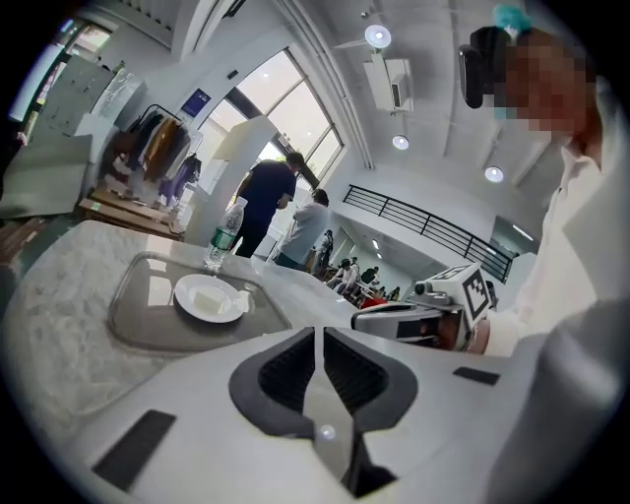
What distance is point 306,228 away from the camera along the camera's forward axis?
5.635 ft

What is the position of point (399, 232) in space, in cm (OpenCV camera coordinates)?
(253.9, -60.5, 420.1)

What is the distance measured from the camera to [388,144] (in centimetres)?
476.6

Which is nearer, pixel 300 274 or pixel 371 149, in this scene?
pixel 300 274

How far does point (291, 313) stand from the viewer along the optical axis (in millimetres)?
441

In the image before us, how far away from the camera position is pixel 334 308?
0.699 metres

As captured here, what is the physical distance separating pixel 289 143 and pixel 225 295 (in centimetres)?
407.0

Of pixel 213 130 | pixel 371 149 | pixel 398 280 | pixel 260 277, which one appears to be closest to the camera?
pixel 260 277

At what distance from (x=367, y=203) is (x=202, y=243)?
16.589ft

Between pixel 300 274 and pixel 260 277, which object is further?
pixel 300 274

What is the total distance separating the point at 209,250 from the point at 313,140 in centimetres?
468.4

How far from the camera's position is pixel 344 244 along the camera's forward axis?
7.132 metres

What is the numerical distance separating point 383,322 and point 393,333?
0.017 m

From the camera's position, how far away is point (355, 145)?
4.531 meters

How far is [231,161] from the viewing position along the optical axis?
1.299 metres

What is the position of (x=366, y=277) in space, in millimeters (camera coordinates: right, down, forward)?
(1228, 607, 3508)

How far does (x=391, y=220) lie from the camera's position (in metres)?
4.384
